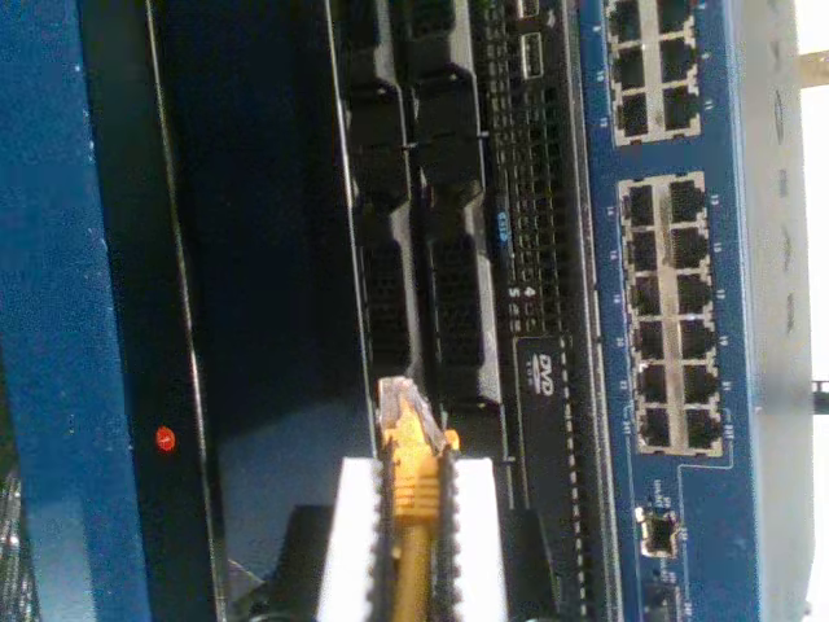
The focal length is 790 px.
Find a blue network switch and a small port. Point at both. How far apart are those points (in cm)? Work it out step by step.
Blue network switch: pixel (692, 103), depth: about 23.4 cm
Small port: pixel (657, 528), depth: about 25.5 cm
Offset across the image: about 13.1 cm
Depth offset = 25.5 - 23.4 = 2.1 cm
Straight-line distance = sqrt(offset across the image^2 + depth offset^2) = sqrt(13.1^2 + 2.1^2) = 13.3 cm
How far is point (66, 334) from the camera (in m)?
0.317
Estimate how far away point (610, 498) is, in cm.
25.8
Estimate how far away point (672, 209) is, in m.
0.241
